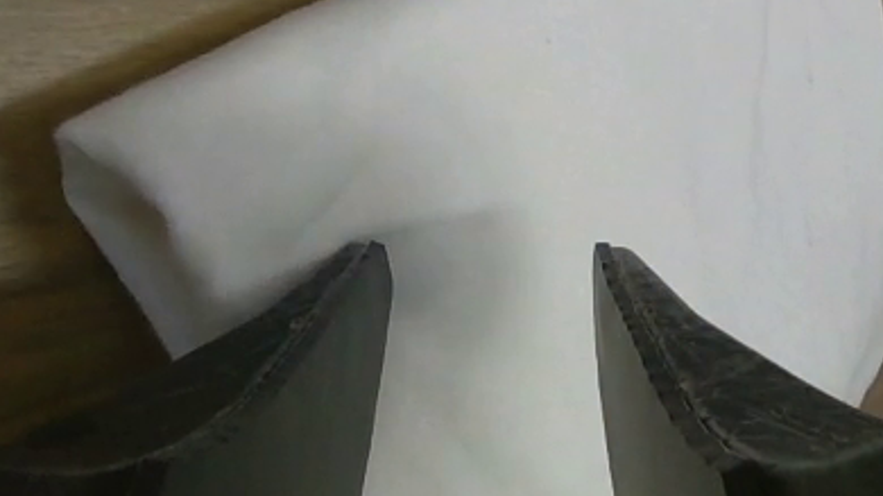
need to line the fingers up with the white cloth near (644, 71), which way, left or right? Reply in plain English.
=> Right, judging by the image.
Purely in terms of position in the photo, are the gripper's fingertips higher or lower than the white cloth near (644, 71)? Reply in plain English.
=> In the photo, the gripper's fingertips appear lower than the white cloth near (644, 71).
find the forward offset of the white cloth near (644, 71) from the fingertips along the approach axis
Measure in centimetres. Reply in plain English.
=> Approx. 6.8 cm.
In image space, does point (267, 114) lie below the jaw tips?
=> No.
